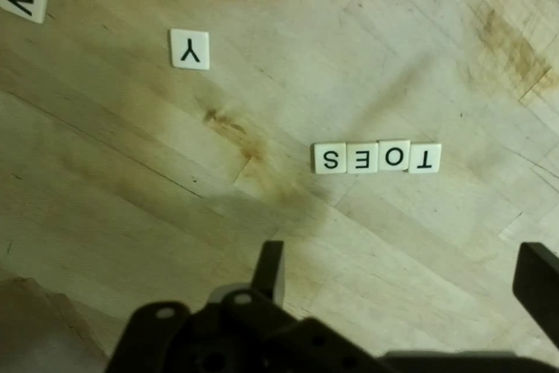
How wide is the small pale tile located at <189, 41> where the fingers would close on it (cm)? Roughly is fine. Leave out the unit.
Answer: 2
